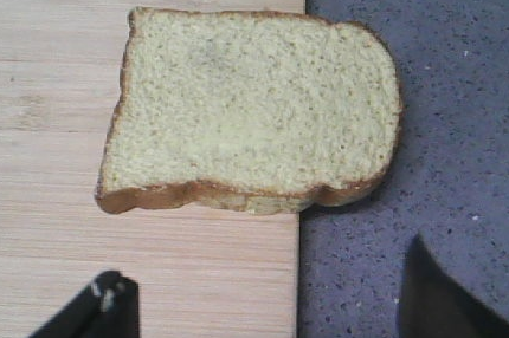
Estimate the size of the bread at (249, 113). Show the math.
Actual size ≈ 13.9 cm
Opposite edges: (115, 110), (399, 118)
Size in the image = √((399 − 115)² + (118 − 110)²) = 284 px
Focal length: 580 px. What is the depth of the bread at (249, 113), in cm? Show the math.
Distance = focal length × actual size / size in the image = 580 × 13.9 / 284 = 28.4 cm
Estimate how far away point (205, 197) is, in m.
0.27
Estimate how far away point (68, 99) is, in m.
0.31
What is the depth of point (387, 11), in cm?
35.8
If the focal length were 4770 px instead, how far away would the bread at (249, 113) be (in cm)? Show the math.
Distance = focal length × actual size / size in the image = 4770 × 13.9 / 284 = 233.5 cm
